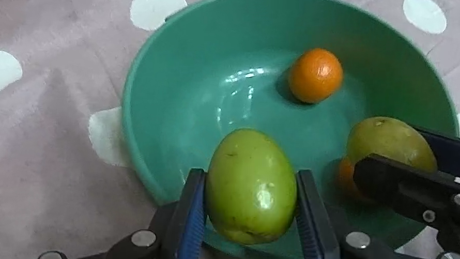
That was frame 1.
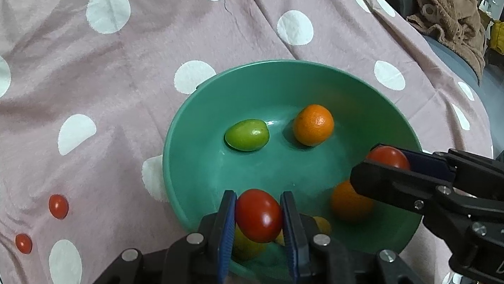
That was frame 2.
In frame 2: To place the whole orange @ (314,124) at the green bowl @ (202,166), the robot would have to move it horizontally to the left in the image.
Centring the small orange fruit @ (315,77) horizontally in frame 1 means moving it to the left.
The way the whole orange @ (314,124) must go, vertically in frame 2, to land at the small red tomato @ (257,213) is down.
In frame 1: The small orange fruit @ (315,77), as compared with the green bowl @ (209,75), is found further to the right in the image.
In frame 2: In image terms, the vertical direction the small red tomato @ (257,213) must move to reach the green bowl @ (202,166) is up.
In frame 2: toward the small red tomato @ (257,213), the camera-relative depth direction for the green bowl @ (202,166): closer
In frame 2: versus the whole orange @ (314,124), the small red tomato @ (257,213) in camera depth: closer
